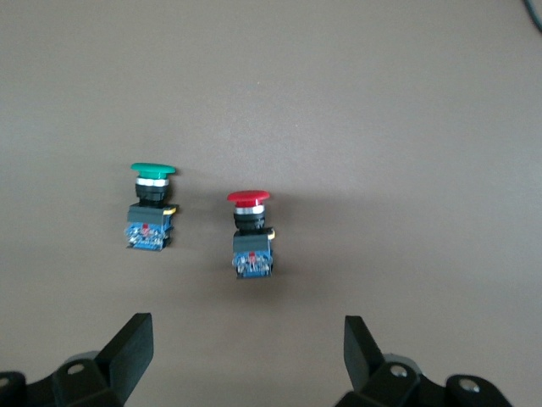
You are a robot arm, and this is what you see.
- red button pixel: (250,236)
